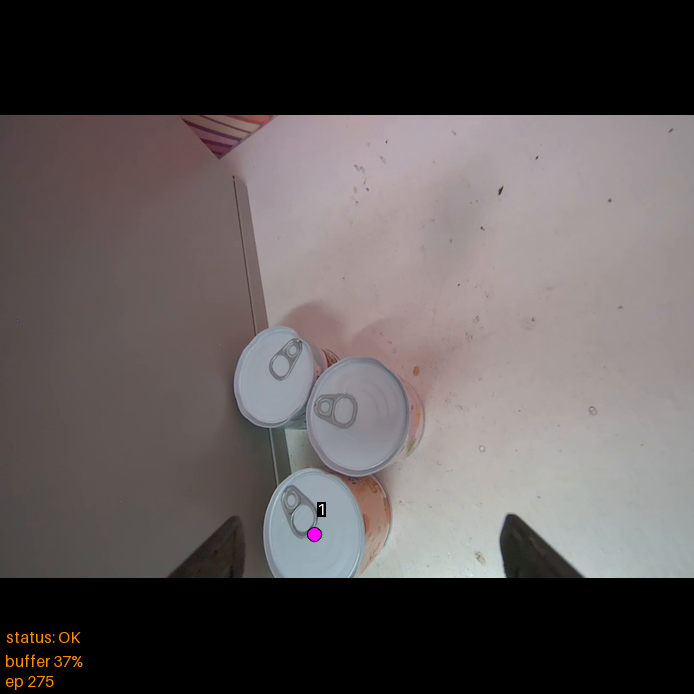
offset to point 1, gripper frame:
3.3 cm left, 9.0 cm down, 6.2 cm forward
